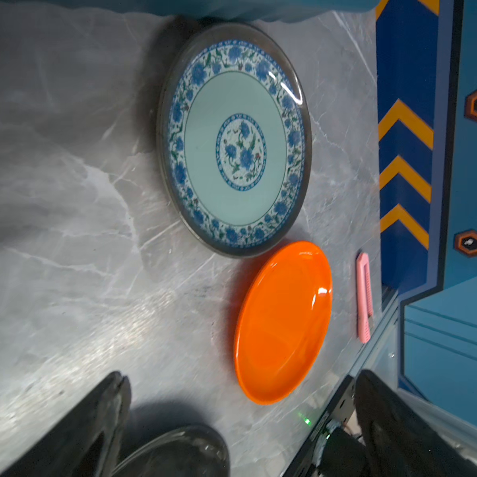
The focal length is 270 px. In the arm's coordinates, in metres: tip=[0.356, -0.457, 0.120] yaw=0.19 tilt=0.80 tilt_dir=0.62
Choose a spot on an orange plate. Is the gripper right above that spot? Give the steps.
Orange plate: at (284, 318)
Going straight down, the gripper lands at: (126, 302)
Offset right in the image: about 0.156 m
Offset up in the image: about -0.062 m
Image right, in the arm's axes = (cos(yaw), sin(yaw)) = (cos(0.19), sin(0.19)) = (0.982, 0.189)
Image up, in the arm's axes = (-sin(yaw), cos(yaw)) = (-0.189, 0.982)
Move = offset right * image right + offset up * image up = 0.156 * (0.982, 0.189) + (-0.062) * (-0.189, 0.982) = (0.165, -0.031) m
Goal = tip + move = (0.356, -0.457) + (0.165, -0.031) = (0.521, -0.488) m
Length of the move = sqrt(0.165^2 + (-0.031)^2) = 0.168 m
Lined up (within 0.02 m)? 0.168 >= 0.02, so no
